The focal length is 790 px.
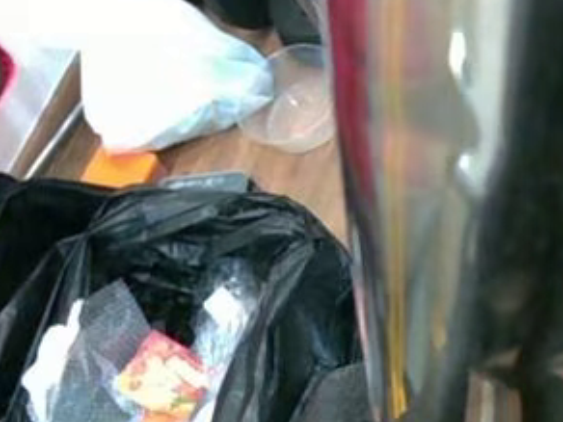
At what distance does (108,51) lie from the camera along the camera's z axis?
111.1 centimetres

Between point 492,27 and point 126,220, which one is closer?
point 492,27

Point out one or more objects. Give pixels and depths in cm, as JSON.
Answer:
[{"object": "chrome pole", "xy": [552, 76], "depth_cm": 4.7}]

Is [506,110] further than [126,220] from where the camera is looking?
No

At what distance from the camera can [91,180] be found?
118.4cm

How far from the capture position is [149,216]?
81.3 cm

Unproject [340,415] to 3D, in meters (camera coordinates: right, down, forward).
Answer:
(0.006, 0.020, 0.077)

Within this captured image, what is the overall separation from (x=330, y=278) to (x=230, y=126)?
0.448m

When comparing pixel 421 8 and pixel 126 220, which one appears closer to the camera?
pixel 421 8

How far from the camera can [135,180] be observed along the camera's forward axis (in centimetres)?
114.0

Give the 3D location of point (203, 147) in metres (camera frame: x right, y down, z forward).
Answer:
(-0.110, -0.093, 1.181)

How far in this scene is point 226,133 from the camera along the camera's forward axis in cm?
117.3

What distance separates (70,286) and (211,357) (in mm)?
157

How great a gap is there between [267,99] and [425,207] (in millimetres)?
1092

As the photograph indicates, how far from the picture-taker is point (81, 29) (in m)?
1.113

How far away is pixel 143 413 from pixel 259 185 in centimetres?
39.2

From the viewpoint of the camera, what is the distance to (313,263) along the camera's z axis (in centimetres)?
75.2

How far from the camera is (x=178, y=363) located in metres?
0.818
